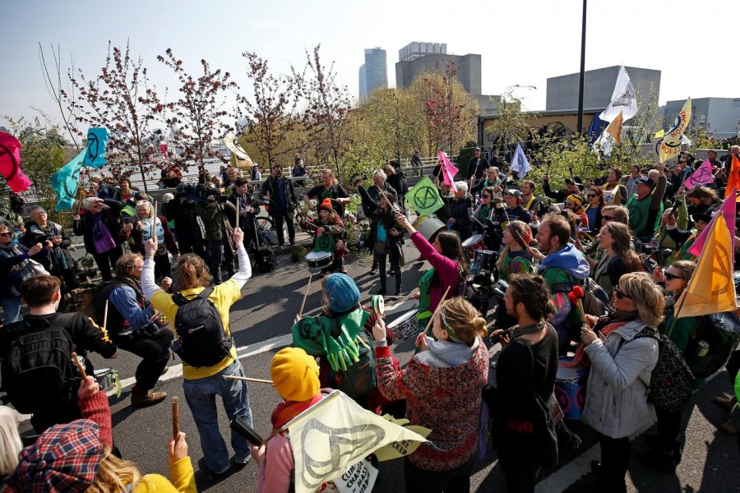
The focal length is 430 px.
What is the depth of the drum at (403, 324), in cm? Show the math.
Opposite edges: (387, 326), (417, 311)
Physical size ≈ 29.9 cm
Apparent size = sqrt((417 - 387)^2 + (326 - 311)^2) = 34 px
Distance from the camera = focal length * physical size / apparent size = 430 * 29.9 / 34 = 378.1 cm
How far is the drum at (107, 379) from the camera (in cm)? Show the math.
Opposite edges: (94, 376), (118, 376)
Physical size ≈ 20.7 cm
Apparent size = 118 - 94 = 24 px
Distance from the camera = focal length * physical size / apparent size = 430 * 20.7 / 24 = 370.9 cm
